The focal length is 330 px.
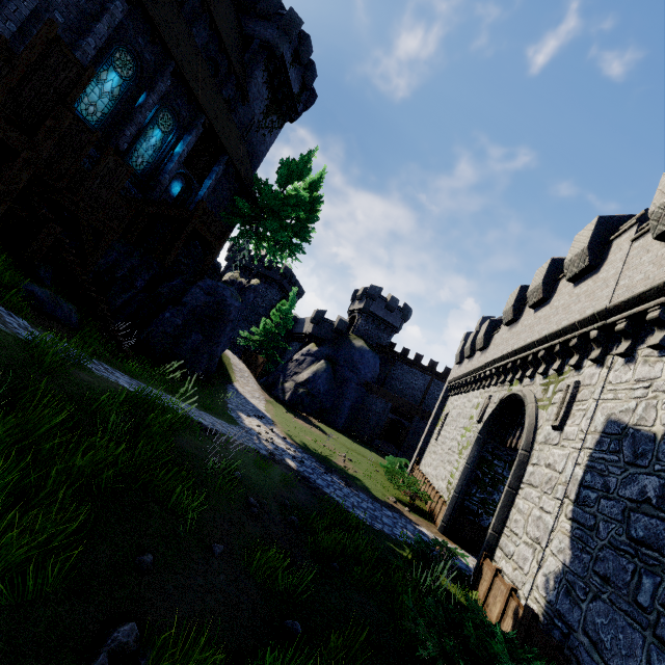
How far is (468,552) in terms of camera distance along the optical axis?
13.6 m

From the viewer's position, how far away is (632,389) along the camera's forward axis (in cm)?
729

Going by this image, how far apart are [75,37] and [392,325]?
1432 inches

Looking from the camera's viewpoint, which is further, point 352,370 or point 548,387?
point 352,370

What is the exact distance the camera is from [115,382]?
7.47 meters

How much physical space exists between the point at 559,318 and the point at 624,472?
20.5 ft

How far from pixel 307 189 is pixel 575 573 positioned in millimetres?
30545

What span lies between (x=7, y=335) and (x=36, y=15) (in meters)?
13.6

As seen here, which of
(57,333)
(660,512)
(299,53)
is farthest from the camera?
(299,53)

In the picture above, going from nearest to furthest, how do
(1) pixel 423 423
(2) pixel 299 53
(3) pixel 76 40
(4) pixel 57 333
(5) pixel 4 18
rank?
(4) pixel 57 333 → (5) pixel 4 18 → (3) pixel 76 40 → (2) pixel 299 53 → (1) pixel 423 423

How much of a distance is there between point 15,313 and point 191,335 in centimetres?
1284

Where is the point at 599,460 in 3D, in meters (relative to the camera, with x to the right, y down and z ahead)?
(5.83, 2.81, 7.28)

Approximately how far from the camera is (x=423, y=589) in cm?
812

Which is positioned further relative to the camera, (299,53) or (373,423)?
(373,423)

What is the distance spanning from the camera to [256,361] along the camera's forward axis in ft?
110

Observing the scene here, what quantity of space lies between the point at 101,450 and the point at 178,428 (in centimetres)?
290

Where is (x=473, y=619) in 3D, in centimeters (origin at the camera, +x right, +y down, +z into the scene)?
(227, 463, 536)

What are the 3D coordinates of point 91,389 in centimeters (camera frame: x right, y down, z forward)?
(-420, 99, 580)

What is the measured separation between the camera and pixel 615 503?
633cm

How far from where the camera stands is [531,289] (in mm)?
14289

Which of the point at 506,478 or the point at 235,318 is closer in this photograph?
the point at 506,478

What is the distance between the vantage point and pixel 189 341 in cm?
2002

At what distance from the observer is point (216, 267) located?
2555 centimetres
